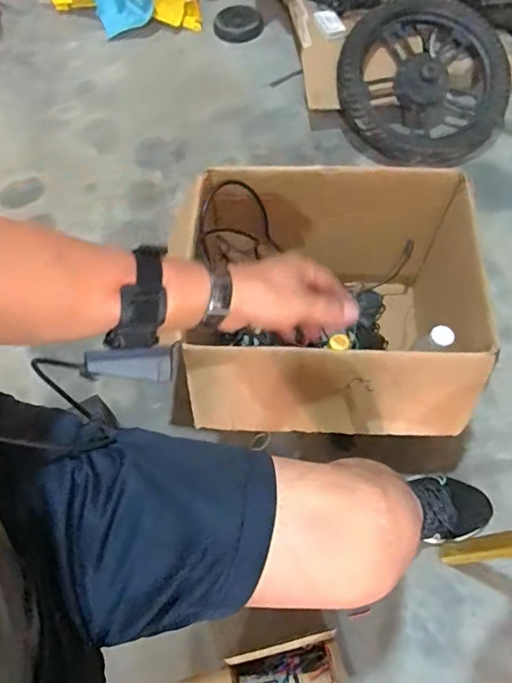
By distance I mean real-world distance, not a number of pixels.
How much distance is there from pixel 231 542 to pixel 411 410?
381 mm

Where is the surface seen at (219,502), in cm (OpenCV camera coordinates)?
(-2.8, 12.4, 39.4)

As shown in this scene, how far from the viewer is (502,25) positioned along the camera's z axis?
1226 mm

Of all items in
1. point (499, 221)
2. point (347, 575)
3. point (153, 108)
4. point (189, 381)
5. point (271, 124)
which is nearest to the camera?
point (347, 575)

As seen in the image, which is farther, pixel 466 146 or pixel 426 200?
pixel 466 146

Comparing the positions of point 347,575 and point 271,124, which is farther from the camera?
point 271,124

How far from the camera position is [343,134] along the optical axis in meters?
1.180

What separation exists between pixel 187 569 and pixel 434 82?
1162 mm

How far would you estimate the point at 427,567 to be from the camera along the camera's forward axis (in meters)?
0.784

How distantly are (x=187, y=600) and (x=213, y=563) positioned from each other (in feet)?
0.135

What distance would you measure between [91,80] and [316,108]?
635mm

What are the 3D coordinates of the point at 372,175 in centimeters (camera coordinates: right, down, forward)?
(17.4, -24.6, 77.7)

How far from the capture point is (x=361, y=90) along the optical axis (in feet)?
3.848

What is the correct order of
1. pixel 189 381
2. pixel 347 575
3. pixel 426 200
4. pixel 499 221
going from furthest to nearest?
pixel 499 221
pixel 426 200
pixel 189 381
pixel 347 575

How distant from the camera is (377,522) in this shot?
37.7 centimetres

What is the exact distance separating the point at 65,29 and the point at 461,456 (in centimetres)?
149.3

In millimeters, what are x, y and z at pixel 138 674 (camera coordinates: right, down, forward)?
(-165, 470, 716)

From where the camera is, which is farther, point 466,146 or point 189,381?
point 466,146

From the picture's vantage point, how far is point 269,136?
120.3 centimetres

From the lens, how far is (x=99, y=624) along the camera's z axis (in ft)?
1.308

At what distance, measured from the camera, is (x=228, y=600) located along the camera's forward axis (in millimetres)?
397

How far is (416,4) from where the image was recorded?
118.3 cm

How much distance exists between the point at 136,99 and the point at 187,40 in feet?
0.763
